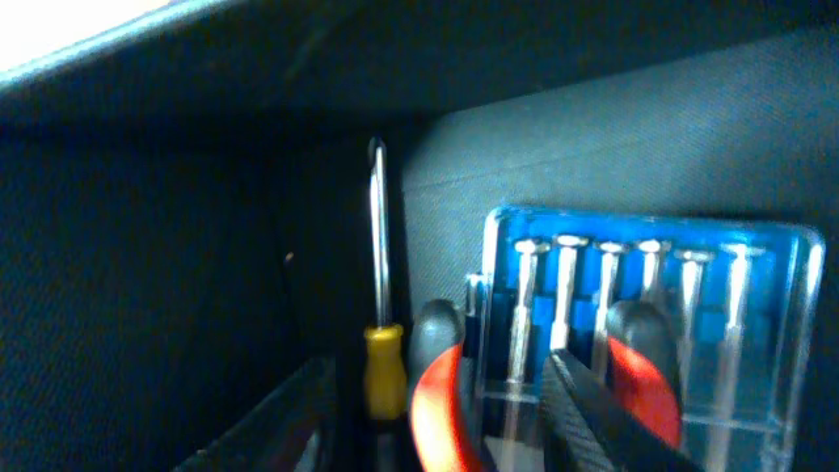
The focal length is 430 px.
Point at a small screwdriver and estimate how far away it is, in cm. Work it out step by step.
Location: (386, 382)
Opposite edges: (384, 147), (384, 420)
Size in the image = 420 - 147 = 273 px
Physical size ≈ 7.4 cm
Depth = focal length · physical size / size in the image = 430 · 7.4 / 273 = 11.7 cm
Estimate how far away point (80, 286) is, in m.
0.070
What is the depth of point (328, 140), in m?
0.112
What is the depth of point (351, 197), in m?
0.119
